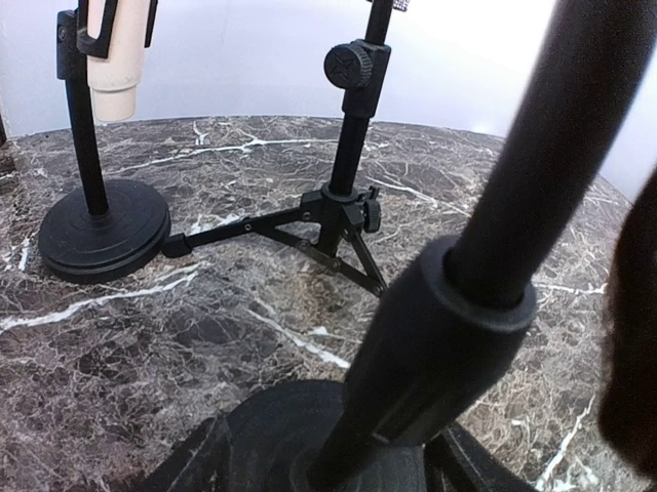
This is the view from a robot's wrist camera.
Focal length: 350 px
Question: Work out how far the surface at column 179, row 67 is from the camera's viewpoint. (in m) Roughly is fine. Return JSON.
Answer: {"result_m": 0.40}

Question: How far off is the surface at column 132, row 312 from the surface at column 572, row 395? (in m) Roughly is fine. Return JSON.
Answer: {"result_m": 0.31}

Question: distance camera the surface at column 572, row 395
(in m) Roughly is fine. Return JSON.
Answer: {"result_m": 0.20}

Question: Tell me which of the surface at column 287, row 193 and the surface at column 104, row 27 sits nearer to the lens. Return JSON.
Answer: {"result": "surface at column 104, row 27"}

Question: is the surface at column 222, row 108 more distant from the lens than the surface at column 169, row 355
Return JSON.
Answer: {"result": true}

